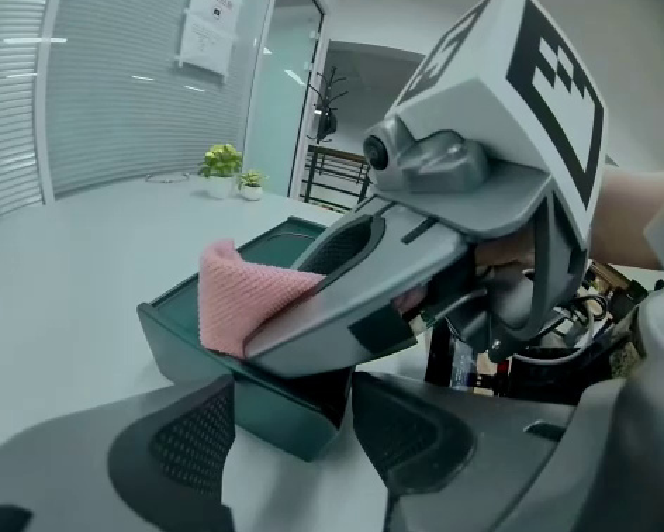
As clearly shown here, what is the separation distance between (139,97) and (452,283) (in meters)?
1.001

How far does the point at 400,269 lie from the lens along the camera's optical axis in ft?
0.255

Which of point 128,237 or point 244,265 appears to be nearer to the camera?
point 244,265

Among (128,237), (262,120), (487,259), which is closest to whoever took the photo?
(487,259)

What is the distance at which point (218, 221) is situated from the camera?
0.399m

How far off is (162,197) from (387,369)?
635 millimetres

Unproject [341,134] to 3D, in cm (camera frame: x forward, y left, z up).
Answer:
(356.2, -23.4, 238.0)

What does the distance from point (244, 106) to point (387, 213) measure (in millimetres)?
1351

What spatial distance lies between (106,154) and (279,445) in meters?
0.923

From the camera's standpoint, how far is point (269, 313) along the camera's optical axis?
0.101m

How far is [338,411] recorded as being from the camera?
8.8 centimetres

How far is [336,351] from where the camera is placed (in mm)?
94

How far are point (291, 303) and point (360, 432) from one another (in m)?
0.064

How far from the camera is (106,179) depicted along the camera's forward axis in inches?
17.82

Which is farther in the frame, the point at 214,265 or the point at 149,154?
the point at 149,154

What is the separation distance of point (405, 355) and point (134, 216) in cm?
55.1

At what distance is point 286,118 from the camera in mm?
1533

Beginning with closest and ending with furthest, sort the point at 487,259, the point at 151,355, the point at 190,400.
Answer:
the point at 190,400, the point at 487,259, the point at 151,355

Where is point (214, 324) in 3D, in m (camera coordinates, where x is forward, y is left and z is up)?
(0.098, 0.061, -0.031)

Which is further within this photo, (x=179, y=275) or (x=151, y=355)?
(x=179, y=275)

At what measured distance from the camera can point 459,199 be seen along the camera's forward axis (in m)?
0.077

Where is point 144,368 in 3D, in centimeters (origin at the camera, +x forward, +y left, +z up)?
(11.9, 14.8, -8.4)

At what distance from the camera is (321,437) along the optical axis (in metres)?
0.090
